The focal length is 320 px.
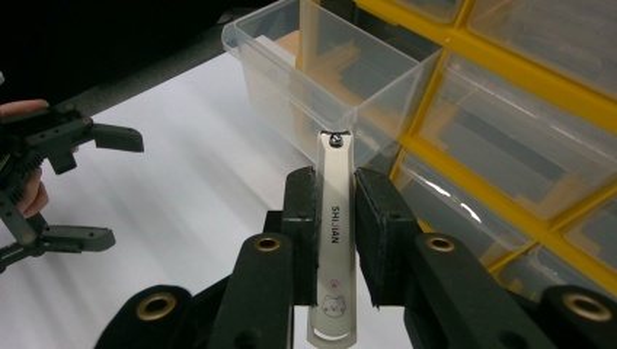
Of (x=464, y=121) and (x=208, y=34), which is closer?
(x=464, y=121)

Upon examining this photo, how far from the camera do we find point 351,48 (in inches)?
9.67

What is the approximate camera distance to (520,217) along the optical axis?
22.8cm

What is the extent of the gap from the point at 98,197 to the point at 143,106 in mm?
149

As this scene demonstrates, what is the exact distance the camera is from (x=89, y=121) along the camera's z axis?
0.27 metres

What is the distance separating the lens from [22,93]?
3.661 ft

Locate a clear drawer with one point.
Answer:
[332, 69]

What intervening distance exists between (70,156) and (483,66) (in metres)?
0.33

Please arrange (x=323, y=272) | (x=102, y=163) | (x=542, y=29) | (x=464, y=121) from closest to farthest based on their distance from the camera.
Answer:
1. (x=323, y=272)
2. (x=542, y=29)
3. (x=464, y=121)
4. (x=102, y=163)

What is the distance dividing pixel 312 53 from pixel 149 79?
1300 millimetres

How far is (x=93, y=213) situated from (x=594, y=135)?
0.44m

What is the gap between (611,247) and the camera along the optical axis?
197mm

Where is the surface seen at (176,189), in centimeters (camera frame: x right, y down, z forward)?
(-15.4, 1.8, 37.1)

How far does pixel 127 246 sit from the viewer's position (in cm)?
33.0

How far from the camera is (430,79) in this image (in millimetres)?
222

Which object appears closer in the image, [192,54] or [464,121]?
[464,121]

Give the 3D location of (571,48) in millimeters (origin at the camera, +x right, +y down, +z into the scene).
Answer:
(132, -63, 158)

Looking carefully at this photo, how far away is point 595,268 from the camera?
0.21 metres
